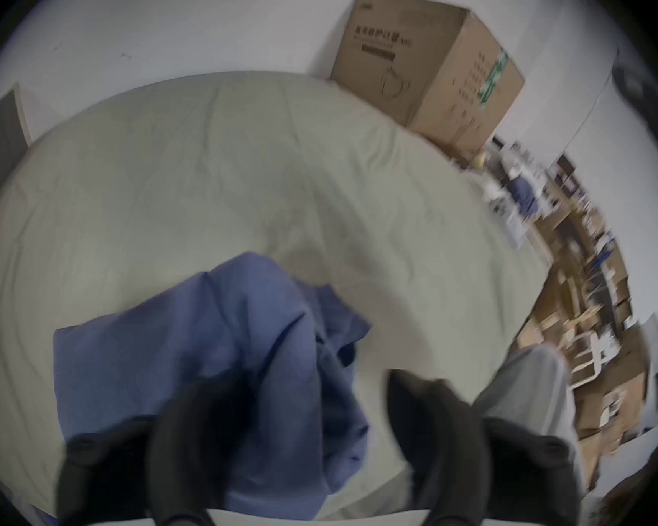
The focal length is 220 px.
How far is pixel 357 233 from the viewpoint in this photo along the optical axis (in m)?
0.250

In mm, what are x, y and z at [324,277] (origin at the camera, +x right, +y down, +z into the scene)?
(-4, 14, 205)

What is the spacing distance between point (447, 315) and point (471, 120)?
0.852 meters

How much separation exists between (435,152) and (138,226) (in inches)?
28.04

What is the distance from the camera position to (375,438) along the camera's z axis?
0.141 metres

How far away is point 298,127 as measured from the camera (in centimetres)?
36.3

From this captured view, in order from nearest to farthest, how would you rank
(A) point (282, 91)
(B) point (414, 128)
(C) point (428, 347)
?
(C) point (428, 347), (A) point (282, 91), (B) point (414, 128)

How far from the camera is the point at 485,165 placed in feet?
2.569

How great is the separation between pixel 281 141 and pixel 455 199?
367 millimetres

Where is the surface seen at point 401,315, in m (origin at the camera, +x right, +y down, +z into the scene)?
(0.075, 0.053, 0.211)

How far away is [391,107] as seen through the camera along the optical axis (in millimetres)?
621

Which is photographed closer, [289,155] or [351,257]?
[351,257]

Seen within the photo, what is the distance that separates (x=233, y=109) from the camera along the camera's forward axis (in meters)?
0.357

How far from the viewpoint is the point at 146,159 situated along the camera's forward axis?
0.726ft

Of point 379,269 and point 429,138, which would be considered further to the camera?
point 429,138

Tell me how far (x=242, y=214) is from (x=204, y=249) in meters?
0.056

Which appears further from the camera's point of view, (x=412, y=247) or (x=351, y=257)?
(x=412, y=247)

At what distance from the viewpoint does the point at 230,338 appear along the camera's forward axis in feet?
0.459

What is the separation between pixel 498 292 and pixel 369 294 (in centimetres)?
26.1

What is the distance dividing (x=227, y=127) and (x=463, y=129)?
84.6 cm

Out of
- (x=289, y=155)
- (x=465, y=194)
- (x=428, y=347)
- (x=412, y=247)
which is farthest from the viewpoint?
(x=465, y=194)

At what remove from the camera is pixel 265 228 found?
0.706ft

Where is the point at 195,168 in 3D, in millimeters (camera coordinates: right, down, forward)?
(-173, -128, 234)
